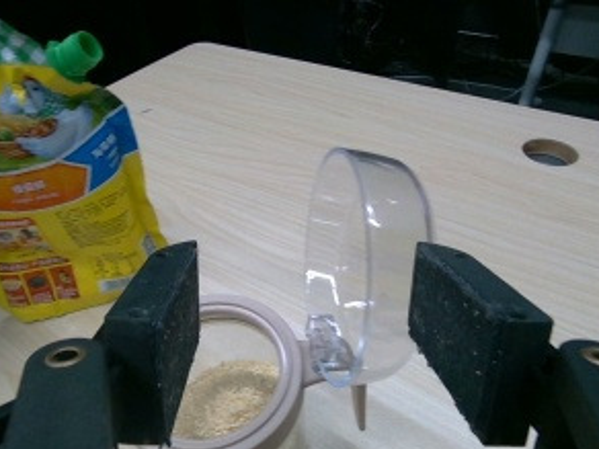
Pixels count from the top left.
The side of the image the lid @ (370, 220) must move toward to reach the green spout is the left.
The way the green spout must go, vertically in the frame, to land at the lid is down.
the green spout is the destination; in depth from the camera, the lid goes farther
